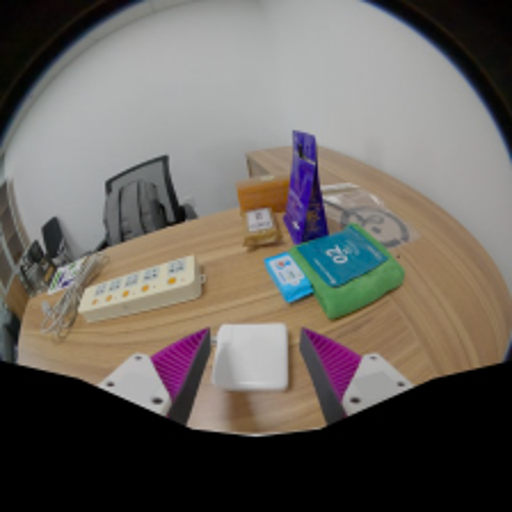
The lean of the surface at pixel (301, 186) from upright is 11 degrees.
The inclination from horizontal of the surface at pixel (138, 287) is 2 degrees.
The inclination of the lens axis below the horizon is 39 degrees.
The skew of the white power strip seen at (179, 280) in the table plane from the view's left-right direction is 15 degrees.
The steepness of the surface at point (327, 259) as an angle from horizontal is 2 degrees.
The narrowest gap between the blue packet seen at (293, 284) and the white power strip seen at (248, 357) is 4.9 cm.
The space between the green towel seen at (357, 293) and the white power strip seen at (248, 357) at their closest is 5.3 cm.
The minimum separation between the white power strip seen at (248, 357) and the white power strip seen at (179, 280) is 8.8 cm.
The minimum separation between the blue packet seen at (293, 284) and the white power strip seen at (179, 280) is 9.8 cm.
